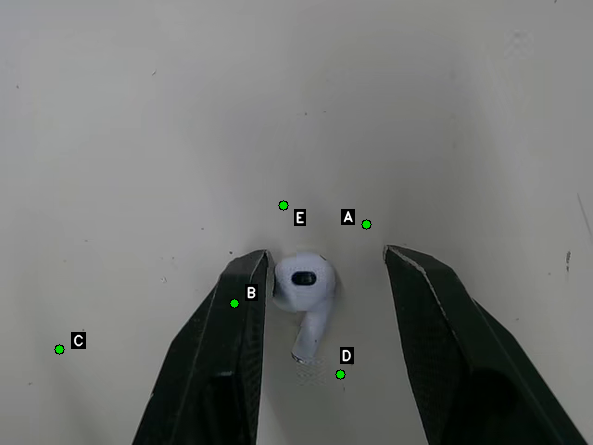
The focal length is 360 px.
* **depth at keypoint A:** 0.10 meters.
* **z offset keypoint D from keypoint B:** 0.03 meters.
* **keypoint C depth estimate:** 0.11 meters.
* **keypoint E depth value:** 0.10 meters.
